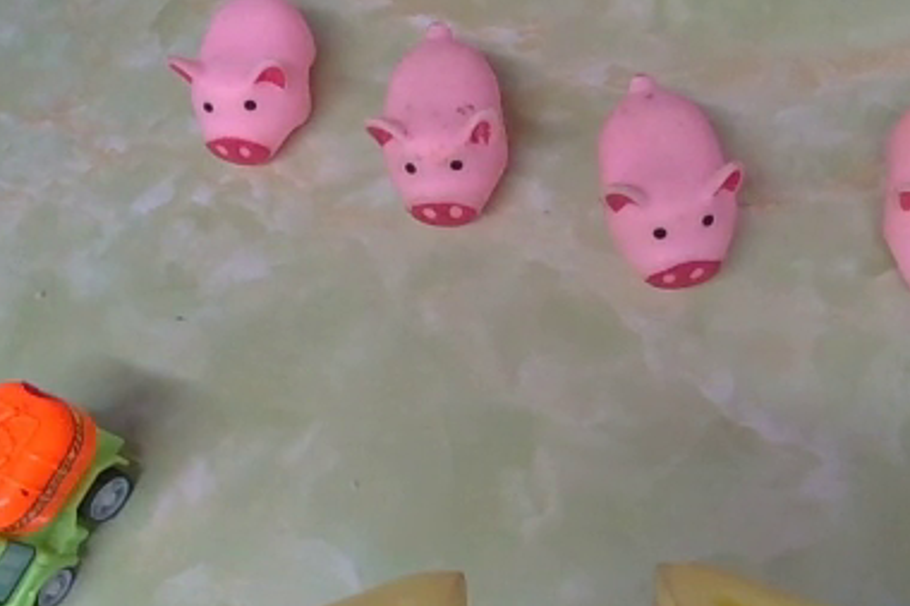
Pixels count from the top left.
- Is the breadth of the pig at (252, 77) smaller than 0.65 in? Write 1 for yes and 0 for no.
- 0
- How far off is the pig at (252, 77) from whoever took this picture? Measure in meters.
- approximately 0.241 m
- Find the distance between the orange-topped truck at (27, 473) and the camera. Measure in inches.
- approximately 7.5 in
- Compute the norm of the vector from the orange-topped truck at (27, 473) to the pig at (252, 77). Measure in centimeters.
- approximately 10.8 cm
